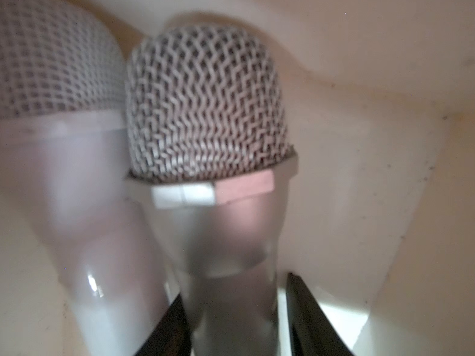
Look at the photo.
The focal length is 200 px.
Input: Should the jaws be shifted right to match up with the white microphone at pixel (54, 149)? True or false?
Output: False
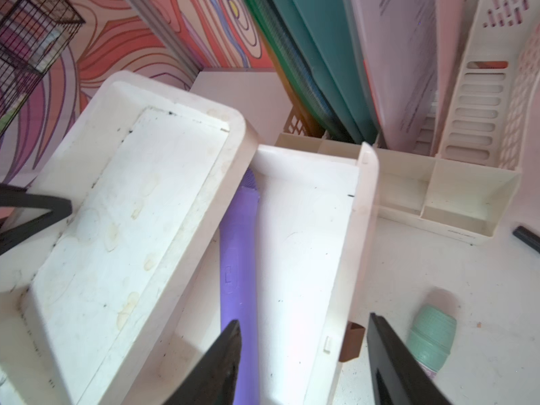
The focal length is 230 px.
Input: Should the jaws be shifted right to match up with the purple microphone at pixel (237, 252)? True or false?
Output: False
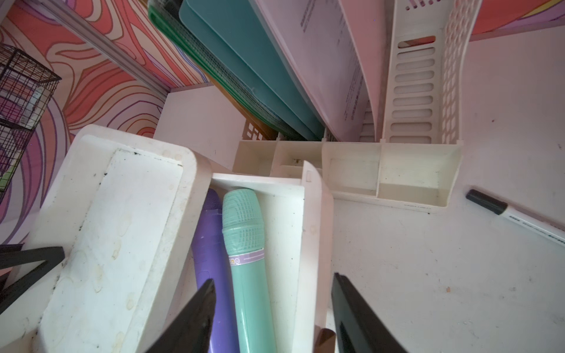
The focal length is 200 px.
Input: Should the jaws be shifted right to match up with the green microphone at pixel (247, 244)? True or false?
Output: False
